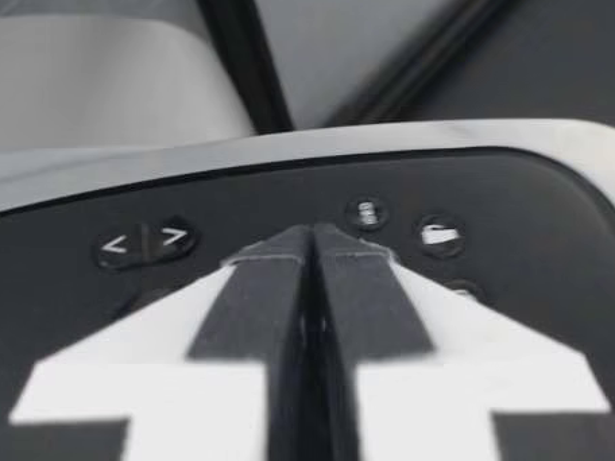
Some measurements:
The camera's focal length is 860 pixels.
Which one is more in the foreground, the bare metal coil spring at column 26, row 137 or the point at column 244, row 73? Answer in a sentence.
I can't answer that: there isn't a bare metal coil spring in the photo.
From where this photo was taken, how far away is the dark button panel at column 399, row 220? In centimetres, please. Tell me briefly.
I'd estimate 17.4 cm.
